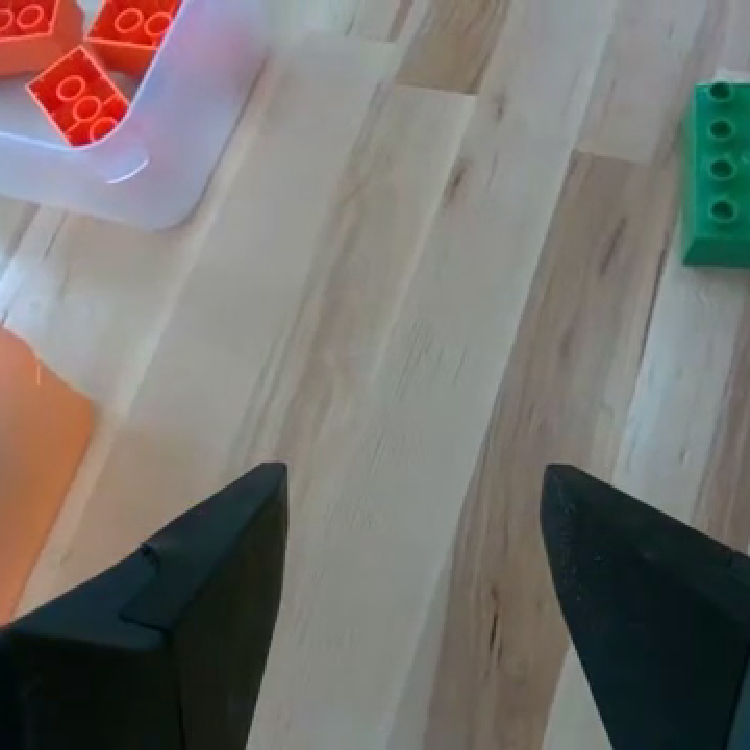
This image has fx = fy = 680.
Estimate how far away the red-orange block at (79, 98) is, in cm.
29.7
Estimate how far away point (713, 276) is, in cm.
23.5
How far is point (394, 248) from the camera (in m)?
0.262
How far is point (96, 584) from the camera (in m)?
0.066
